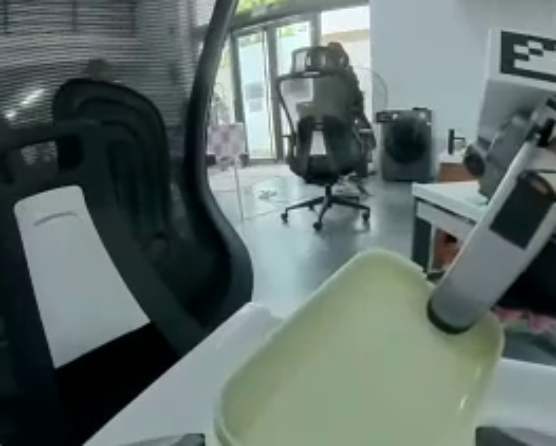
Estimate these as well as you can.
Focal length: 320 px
**Question:** Assess if point (400, 191) is at a larger distance from the camera than point (385, 294). Write 1 for yes and 0 for no.
**Answer:** 1

**Question:** Of point (172, 430) and point (299, 242), which one is farther from the camera?
**Answer:** point (299, 242)

**Question:** Tell me the distance from the camera to point (451, 1). [inches] Leave out the unit.
**Answer:** 126.2

**Question:** If you stretched a string from point (400, 191) straight to point (299, 242), how long would it be? [inches] Leave out the unit.
**Answer:** 57.6

**Question:** Out of point (499, 434) and point (106, 30), which is closer in?
**Answer:** point (499, 434)

